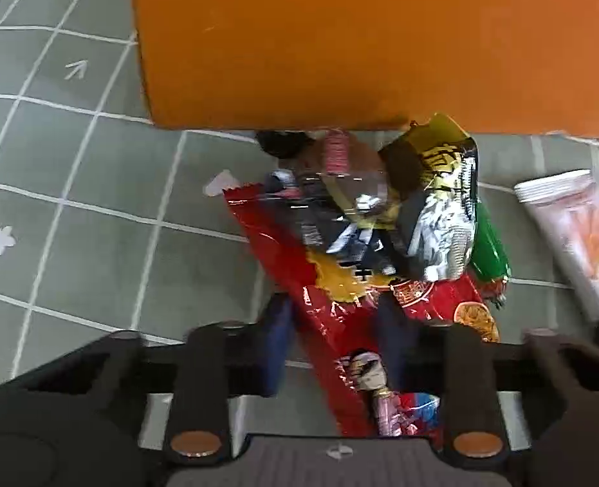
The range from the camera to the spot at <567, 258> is 212 mm.
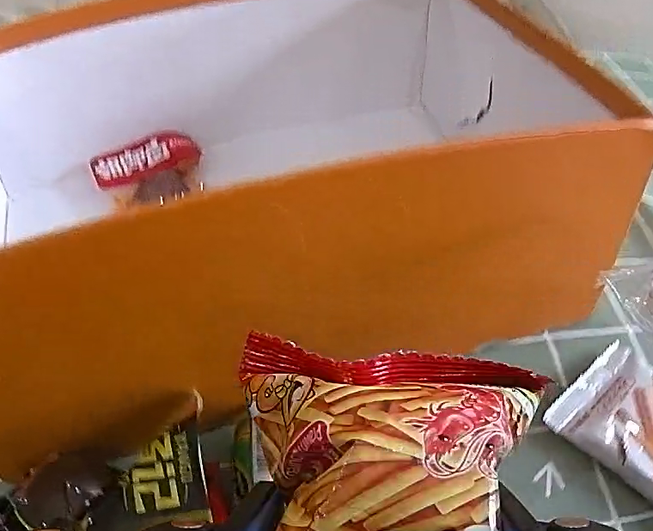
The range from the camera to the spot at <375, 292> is 231 mm.
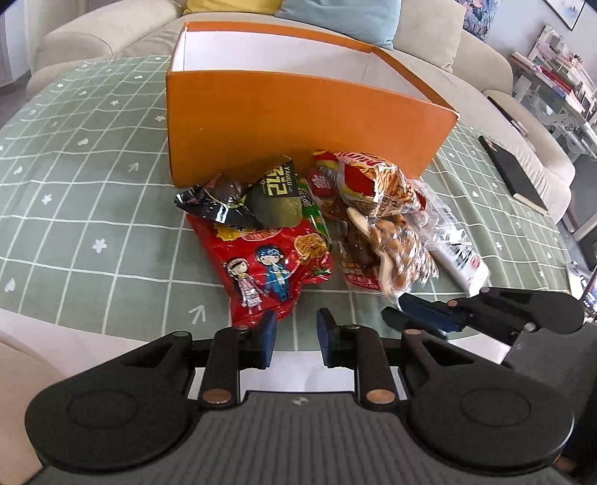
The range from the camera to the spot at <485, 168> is 449 mm.
